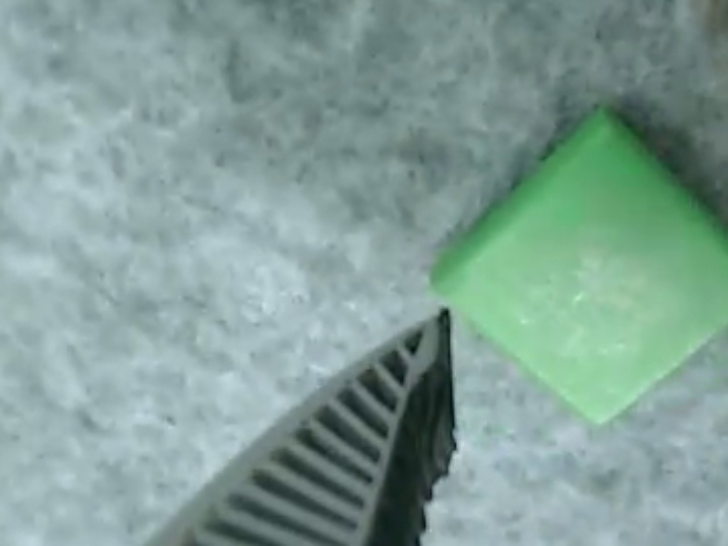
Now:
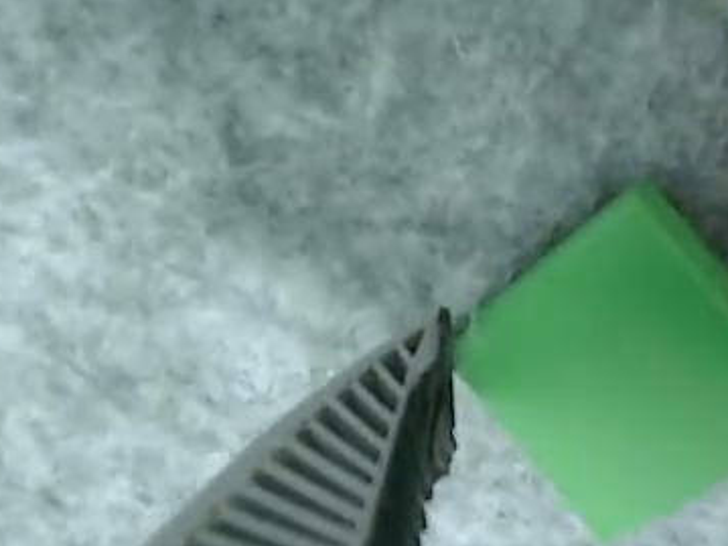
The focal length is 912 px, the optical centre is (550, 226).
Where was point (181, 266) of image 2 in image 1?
[194, 197]
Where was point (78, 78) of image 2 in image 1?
[101, 27]
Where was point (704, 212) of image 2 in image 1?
[655, 132]
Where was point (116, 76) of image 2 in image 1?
[133, 24]
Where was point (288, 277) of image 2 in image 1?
[287, 204]
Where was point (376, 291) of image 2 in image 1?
[365, 216]
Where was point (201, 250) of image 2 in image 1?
[211, 181]
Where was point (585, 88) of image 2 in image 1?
[539, 22]
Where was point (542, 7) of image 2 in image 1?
out of view
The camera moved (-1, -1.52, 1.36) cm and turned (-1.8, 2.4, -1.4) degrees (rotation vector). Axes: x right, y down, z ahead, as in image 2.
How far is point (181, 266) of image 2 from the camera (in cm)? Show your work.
Match in image 1: (194, 197)
Lens distortion: small
With the camera's turn undone = (194, 197) rotated by (1.8, -2.4, 1.4) degrees = (150, 158)
Disparity in y = 158 - 266 = -108 px
Pixels from centre = 158 - 226 = -68 px
Depth = (focal length * move down - pixels from centre * move ahead) / disparity = (912 * (-1.52) - (-68) * 1.36) / (-108) = (-1386.24 - (-92.48)) / (-108) = -1293.76 / (-108) = 12.0 cm
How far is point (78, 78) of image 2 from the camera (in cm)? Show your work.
Match in image 1: (101, 27)
Lens distortion: small
With the camera's turn undone = (101, 27) rotated by (1.8, -2.4, 1.4) degrees = (54, -20)
Disparity in y = -20 - 78 = -98 px
Pixels from centre = -20 - 226 = -246 px
Depth = (focal length * move down - pixels from centre * move ahead) / disparity = (912 * (-1.52) - (-246) * 1.36) / (-98) = (-1386.24 - (-334.56)) / (-98) = -1051.68 / (-98) = 10.7 cm
